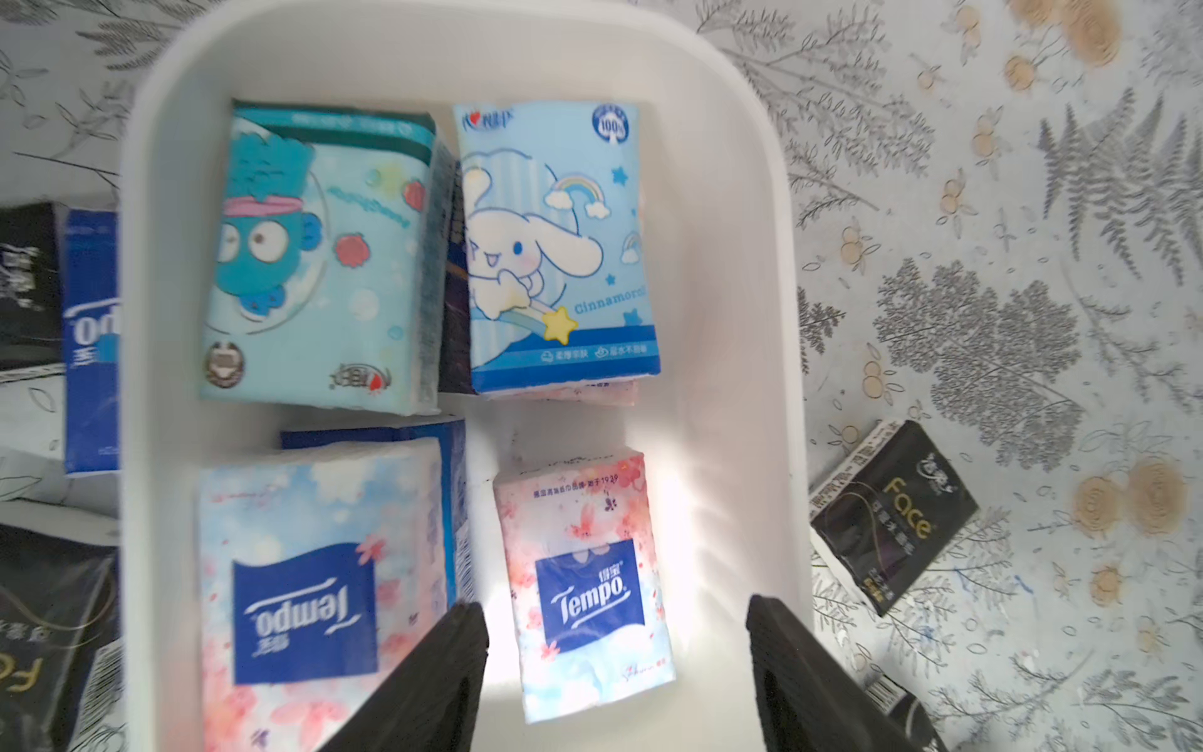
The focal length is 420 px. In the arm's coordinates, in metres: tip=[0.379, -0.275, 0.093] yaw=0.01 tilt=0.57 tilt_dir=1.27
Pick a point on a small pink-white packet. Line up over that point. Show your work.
Small pink-white packet: pixel (586, 586)
Spot straight below the gripper: (583, 554)
Offset right in the image ~ 0.000 m
Offset up in the image ~ -0.010 m
Image right, in the arm's axes = (cos(yaw), sin(yaw)) = (cos(0.01), sin(0.01)) = (1.000, 0.010)
Image up, in the arm's axes = (-sin(yaw), cos(yaw)) = (-0.010, 1.000)
Move = offset right * image right + offset up * image up = 0.000 * (1.000, 0.010) + (-0.010) * (-0.010, 1.000) = (0.000, -0.010) m
Goal = tip + move = (0.379, -0.275) + (0.000, -0.010) = (0.379, -0.285) m
Distance to move = sqrt(0.000**2 + (-0.010)**2) = 0.010 m
Already lined up (within 0.02 m)? 0.010 < 0.02, so yes
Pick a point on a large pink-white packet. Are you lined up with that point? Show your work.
Large pink-white packet: pixel (306, 586)
Spot straight below the gripper: (583, 554)
Offset right in the image ~ -0.070 m
Offset up in the image ~ 0.005 m (measured in the arm's xy plane; from this camera angle, the point appears below the landing spot)
Image right, in the arm's axes = (cos(yaw), sin(yaw)) = (cos(0.01), sin(0.01)) = (1.000, 0.010)
Image up, in the arm's axes = (-sin(yaw), cos(yaw)) = (-0.010, 1.000)
Move = offset right * image right + offset up * image up = -0.070 * (1.000, 0.010) + 0.005 * (-0.010, 1.000) = (-0.070, 0.004) m
Goal = tip + move = (0.379, -0.275) + (-0.070, 0.004) = (0.309, -0.271) m
Distance to move = sqrt((-0.070)**2 + 0.004**2) = 0.070 m
Lined up (within 0.02 m)? 0.070 >= 0.02, so no
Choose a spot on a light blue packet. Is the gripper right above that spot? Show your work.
Light blue packet: pixel (554, 247)
Spot straight below the gripper: (583, 554)
Offset right in the image ~ -0.012 m
Offset up in the image ~ 0.083 m
Image right, in the arm's axes = (cos(yaw), sin(yaw)) = (cos(0.01), sin(0.01)) = (1.000, 0.010)
Image up, in the arm's axes = (-sin(yaw), cos(yaw)) = (-0.010, 1.000)
Move = offset right * image right + offset up * image up = -0.012 * (1.000, 0.010) + 0.083 * (-0.010, 1.000) = (-0.013, 0.083) m
Goal = tip + move = (0.379, -0.275) + (-0.013, 0.083) = (0.366, -0.192) m
Distance to move = sqrt((-0.013)**2 + 0.083**2) = 0.084 m
Lined up (within 0.02 m)? 0.084 >= 0.02, so no
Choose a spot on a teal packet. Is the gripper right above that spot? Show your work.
Teal packet: pixel (313, 260)
Spot straight below the gripper: (583, 554)
Offset right in the image ~ -0.070 m
Offset up in the image ~ 0.078 m
Image right, in the arm's axes = (cos(yaw), sin(yaw)) = (cos(0.01), sin(0.01)) = (1.000, 0.010)
Image up, in the arm's axes = (-sin(yaw), cos(yaw)) = (-0.010, 1.000)
Move = offset right * image right + offset up * image up = -0.070 * (1.000, 0.010) + 0.078 * (-0.010, 1.000) = (-0.071, 0.077) m
Goal = tip + move = (0.379, -0.275) + (-0.071, 0.077) = (0.308, -0.198) m
Distance to move = sqrt((-0.071)**2 + 0.077**2) = 0.105 m
Lined up (within 0.02 m)? 0.105 >= 0.02, so no
